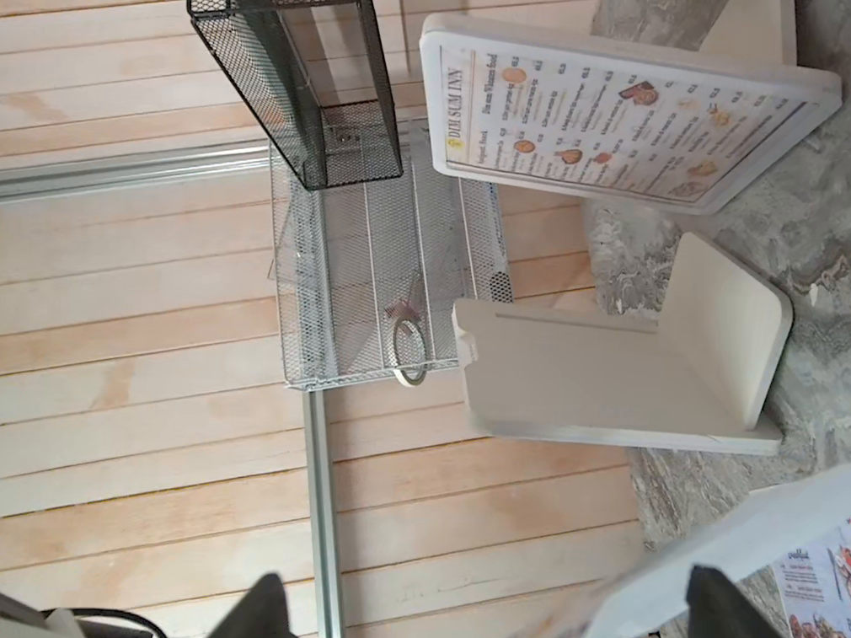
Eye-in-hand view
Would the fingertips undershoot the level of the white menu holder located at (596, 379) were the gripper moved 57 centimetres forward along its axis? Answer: Nope.
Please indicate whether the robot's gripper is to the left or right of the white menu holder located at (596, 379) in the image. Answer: Left.
